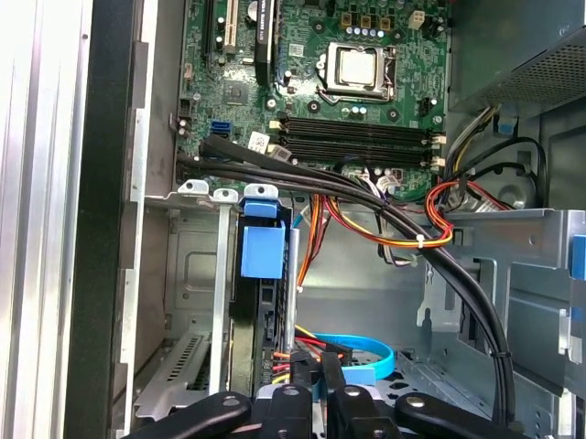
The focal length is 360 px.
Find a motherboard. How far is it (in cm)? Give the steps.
Pixel: (318, 84)
Endpoints: (179, 92), (443, 100)
Size in pixels = √((443 − 179)² + (100 − 92)²) = 264 px
Physical size ≈ 24.5 cm
Depth = focal length × physical size / size in pixels = 360 × 24.5 / 264 = 33.4 cm
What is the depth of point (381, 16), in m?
0.34
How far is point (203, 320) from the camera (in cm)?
33.2
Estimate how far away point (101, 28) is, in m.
0.16
